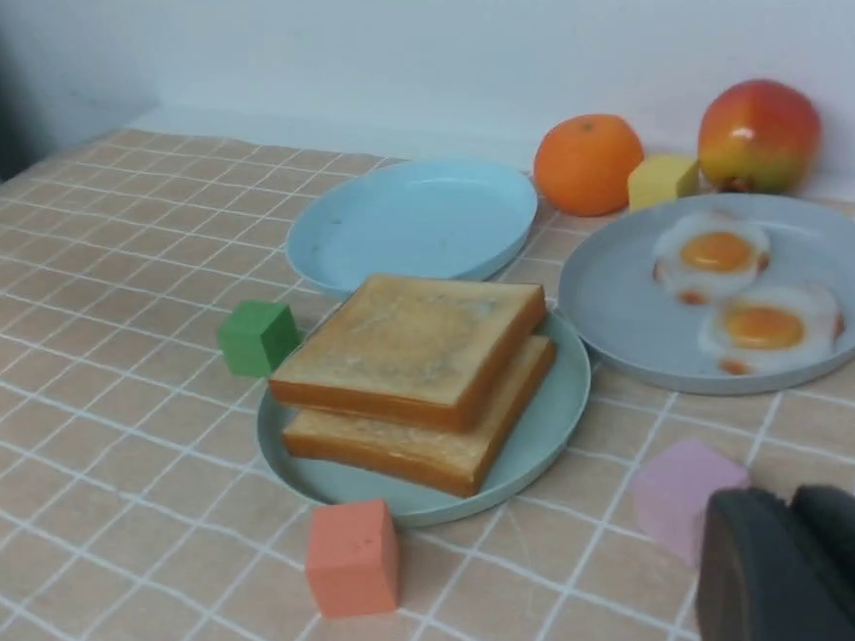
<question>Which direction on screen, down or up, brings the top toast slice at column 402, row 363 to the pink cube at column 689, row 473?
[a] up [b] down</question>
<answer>[b]</answer>
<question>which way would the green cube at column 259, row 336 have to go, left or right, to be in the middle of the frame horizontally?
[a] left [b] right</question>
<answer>[b]</answer>
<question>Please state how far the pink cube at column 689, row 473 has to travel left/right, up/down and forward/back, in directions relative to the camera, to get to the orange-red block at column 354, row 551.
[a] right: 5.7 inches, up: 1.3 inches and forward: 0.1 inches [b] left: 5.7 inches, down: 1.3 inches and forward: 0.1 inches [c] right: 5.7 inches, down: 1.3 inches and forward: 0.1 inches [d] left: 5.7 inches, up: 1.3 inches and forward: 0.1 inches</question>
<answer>[b]</answer>
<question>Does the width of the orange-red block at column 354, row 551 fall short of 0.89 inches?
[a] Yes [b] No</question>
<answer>[b]</answer>
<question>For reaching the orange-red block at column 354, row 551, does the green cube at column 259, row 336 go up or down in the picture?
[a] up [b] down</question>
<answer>[b]</answer>
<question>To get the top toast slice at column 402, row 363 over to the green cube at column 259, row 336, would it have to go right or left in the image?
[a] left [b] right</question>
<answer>[a]</answer>
